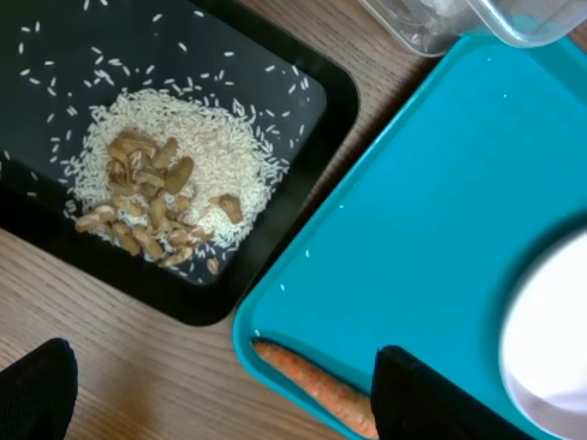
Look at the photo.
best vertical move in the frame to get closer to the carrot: down
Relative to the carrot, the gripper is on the left.
